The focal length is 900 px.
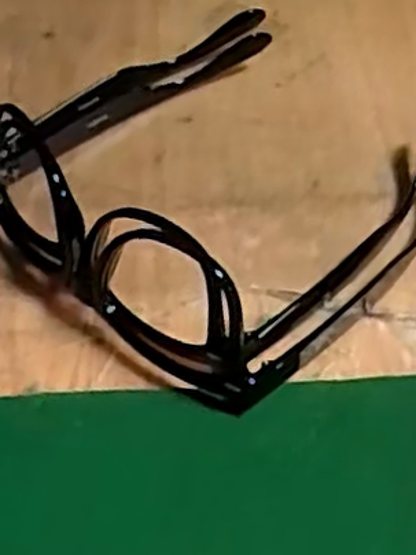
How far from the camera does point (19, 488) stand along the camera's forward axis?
0.289 m

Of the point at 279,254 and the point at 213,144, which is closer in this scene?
the point at 279,254

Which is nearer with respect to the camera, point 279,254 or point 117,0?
point 279,254

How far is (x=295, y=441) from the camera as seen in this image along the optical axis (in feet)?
0.985

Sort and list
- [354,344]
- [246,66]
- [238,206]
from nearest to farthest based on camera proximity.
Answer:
[354,344] < [238,206] < [246,66]

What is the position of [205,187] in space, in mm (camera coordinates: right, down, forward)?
(-1, -38, 376)

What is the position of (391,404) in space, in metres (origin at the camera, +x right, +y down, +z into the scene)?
(0.063, 0.043, 0.309)

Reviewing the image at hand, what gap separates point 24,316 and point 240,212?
0.316 feet

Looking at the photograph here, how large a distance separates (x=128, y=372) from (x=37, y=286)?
0.177ft

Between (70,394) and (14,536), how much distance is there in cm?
5.2

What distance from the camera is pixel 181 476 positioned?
0.960 ft

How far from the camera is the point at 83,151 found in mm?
392

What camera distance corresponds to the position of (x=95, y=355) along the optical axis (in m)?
0.327

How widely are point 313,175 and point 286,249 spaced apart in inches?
1.71

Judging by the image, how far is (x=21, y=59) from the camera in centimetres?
43.7

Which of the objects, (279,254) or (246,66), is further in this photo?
(246,66)

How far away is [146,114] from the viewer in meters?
0.406

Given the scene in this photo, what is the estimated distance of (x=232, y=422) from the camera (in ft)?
0.999

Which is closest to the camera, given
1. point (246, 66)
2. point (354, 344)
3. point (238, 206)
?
point (354, 344)

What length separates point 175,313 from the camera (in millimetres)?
338

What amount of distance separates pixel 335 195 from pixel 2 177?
13.7 centimetres

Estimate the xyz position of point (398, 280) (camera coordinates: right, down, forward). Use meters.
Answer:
(0.073, 0.001, 0.341)
